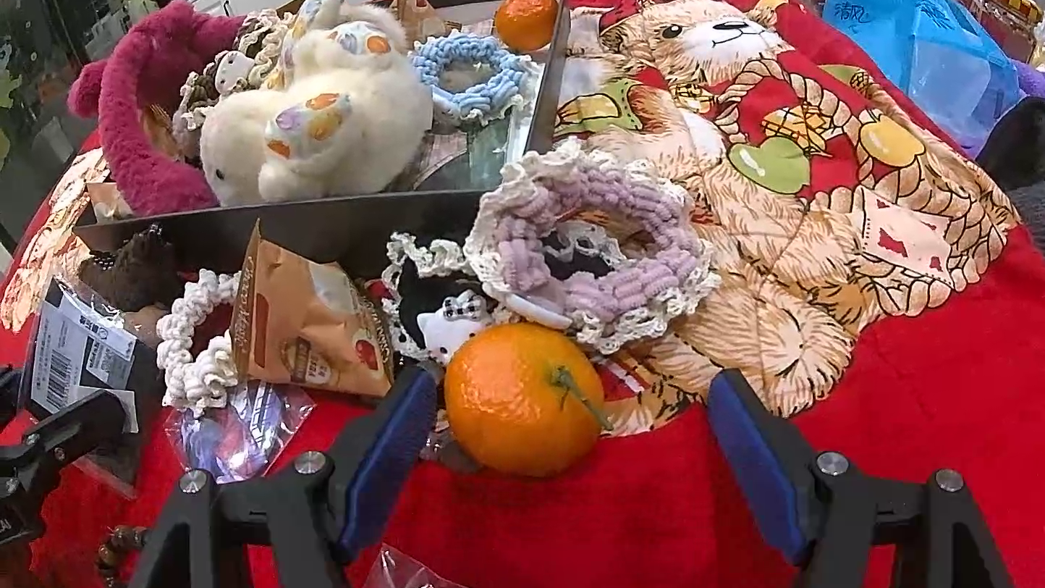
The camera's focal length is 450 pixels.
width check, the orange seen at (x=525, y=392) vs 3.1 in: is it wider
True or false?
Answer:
false
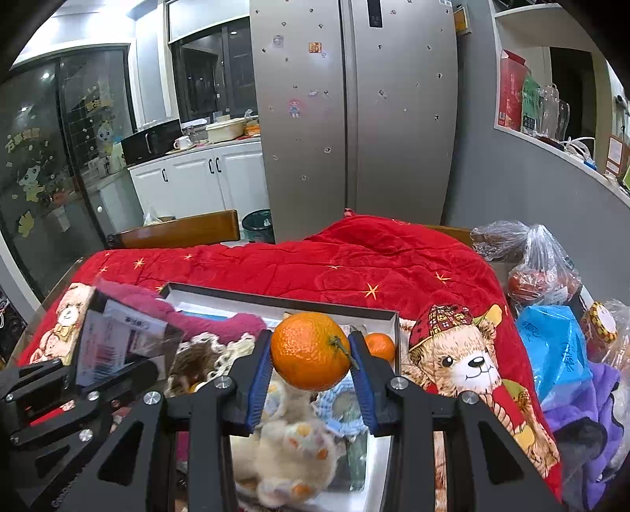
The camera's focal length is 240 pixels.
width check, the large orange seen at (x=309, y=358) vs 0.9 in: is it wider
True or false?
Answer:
true
